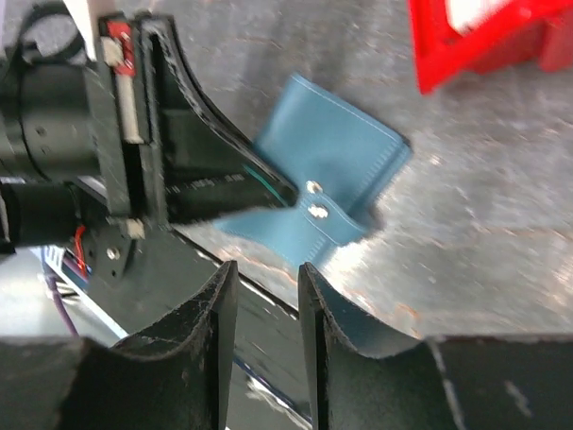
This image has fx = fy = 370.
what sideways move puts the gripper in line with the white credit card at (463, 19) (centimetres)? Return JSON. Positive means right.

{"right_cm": 7.9}

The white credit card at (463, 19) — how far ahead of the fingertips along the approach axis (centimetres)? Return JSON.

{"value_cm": 7.3}

